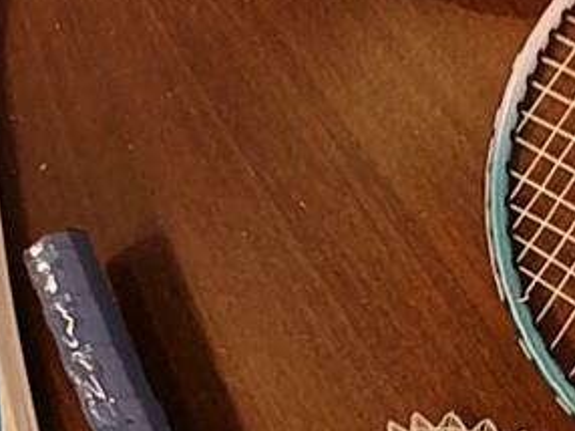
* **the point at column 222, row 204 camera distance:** 25.8 centimeters
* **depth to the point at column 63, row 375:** 27.9 centimeters
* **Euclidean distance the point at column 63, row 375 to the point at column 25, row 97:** 13.5 centimeters
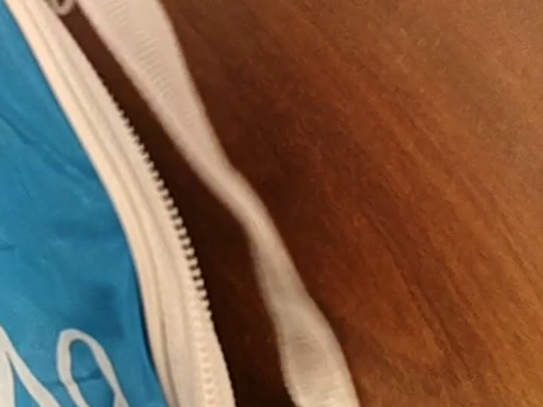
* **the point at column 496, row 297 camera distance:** 14.6 centimeters
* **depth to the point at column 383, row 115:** 14.5 centimeters
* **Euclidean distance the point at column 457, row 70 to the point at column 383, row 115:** 3.0 centimeters
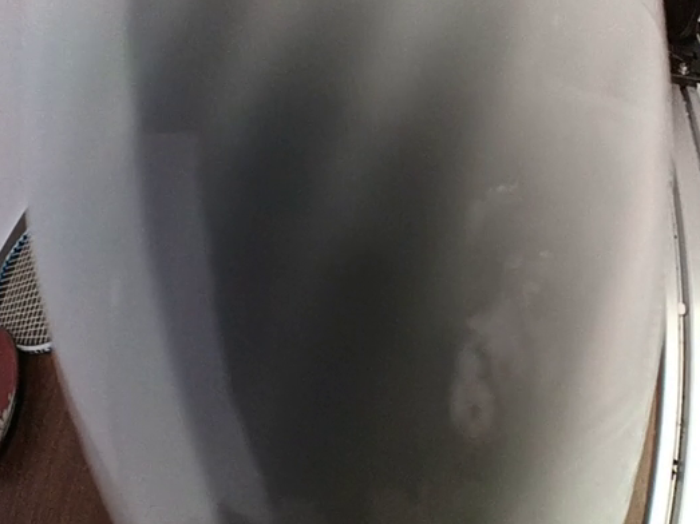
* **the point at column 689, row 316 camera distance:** 22.1 centimeters
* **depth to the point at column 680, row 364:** 20.9 centimeters
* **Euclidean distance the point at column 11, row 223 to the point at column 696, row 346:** 75.0 centimeters
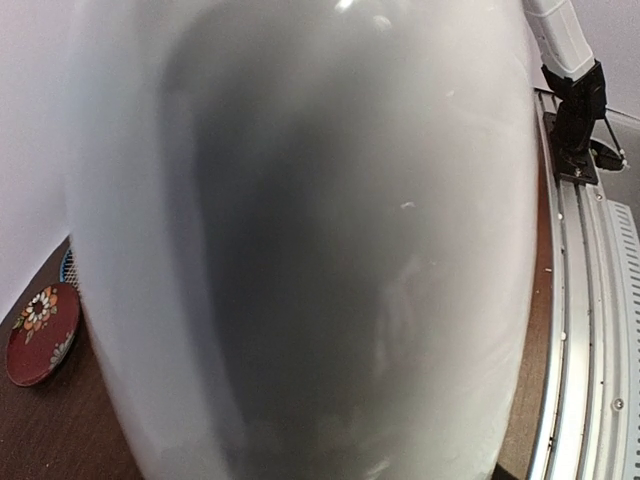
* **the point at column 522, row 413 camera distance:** 21.8 centimeters
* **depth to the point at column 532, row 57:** 50.9 centimeters
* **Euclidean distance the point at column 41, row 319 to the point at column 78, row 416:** 17.7 centimeters
